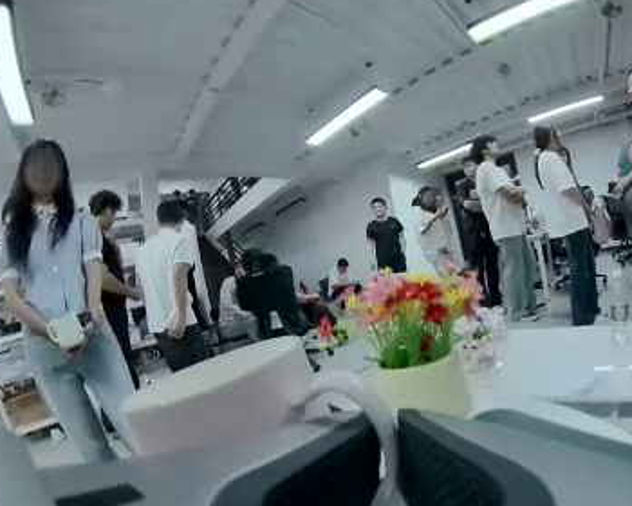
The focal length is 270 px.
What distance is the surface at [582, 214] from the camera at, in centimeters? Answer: 139.7 cm
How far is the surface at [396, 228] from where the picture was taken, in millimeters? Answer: 3759 mm
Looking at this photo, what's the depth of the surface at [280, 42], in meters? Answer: 2.244 m
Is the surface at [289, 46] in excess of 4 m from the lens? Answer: No
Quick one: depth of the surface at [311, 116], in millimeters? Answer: 3615 mm
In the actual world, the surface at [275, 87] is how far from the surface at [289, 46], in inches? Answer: 24.8 in
